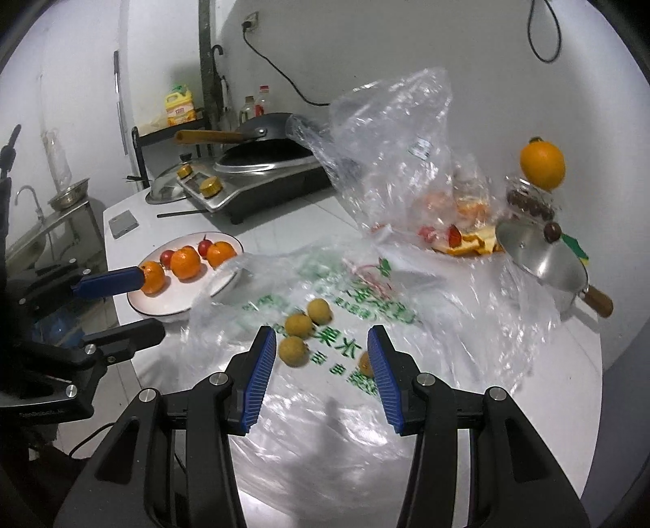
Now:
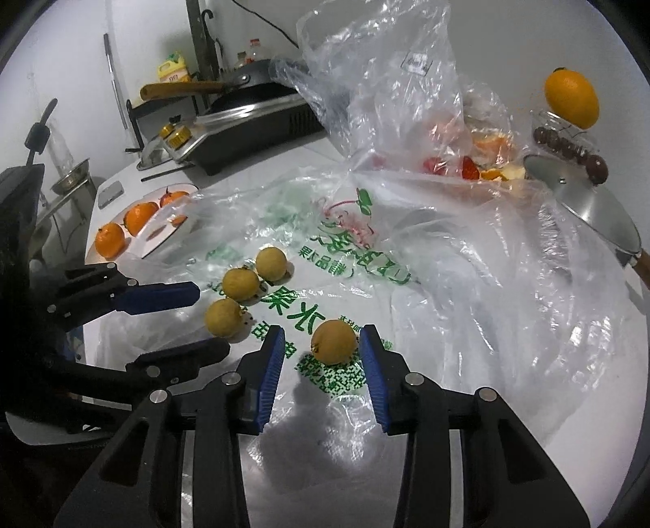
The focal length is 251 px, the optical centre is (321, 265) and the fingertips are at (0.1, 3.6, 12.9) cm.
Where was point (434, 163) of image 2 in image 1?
[428, 231]
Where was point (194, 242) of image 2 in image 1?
[245, 290]
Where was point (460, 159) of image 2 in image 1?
[448, 228]
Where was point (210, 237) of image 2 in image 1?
[259, 287]
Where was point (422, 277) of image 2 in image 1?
[424, 318]
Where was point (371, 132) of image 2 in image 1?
[382, 205]
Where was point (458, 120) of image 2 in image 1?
[448, 197]
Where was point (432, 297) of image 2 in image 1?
[430, 331]
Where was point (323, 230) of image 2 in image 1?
[351, 285]
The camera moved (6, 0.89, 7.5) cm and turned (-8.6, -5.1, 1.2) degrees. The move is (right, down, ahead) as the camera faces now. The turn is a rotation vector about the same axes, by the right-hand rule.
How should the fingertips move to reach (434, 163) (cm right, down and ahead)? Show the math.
In image 1: (428, 231)
Lens distortion: too large to triangulate
Depth ≈ 23.5 cm
Right of the camera ≈ 12.3 cm
Down from the camera ≈ -11.1 cm
Offset = (right, down, depth) − fingertips = (12.3, -11.1, 23.5) − (0.1, 3.6, 12.9) = (12.2, -14.7, 10.6) cm
Between the fingers? no
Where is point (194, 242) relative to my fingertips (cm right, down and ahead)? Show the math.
In image 1: (245, 290)
Lens distortion: too large to triangulate
Depth ≈ 21.7 cm
Right of the camera ≈ -12.1 cm
Down from the camera ≈ -2.2 cm
Offset = (right, down, depth) − fingertips = (-12.1, -2.2, 21.7) − (0.1, 3.6, 12.9) = (-12.2, -5.8, 8.8) cm
Between the fingers? no
